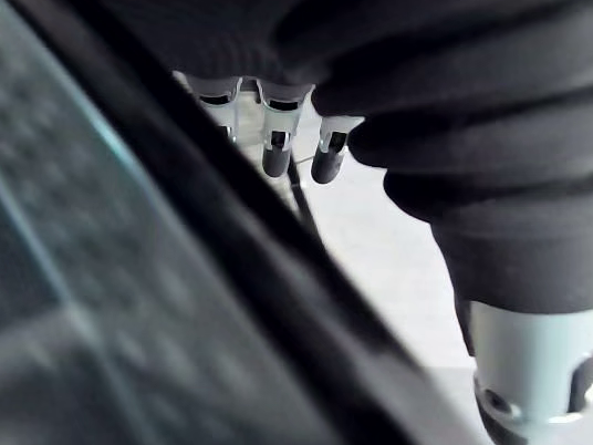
distance the surface at (314, 384) to the surface at (534, 158):
11 centimeters
camera depth of the surface at (420, 415):
12 centimeters
distance from camera to the surface at (126, 297):
10 centimeters
measured depth of the surface at (116, 86):
10 centimeters
the surface at (126, 297) → the surface at (116, 86) length:
6 centimeters
distance from the surface at (142, 319) to the surface at (420, 415):
10 centimeters
extra camera distance the surface at (293, 306) compared to the surface at (534, 158):
7 centimeters
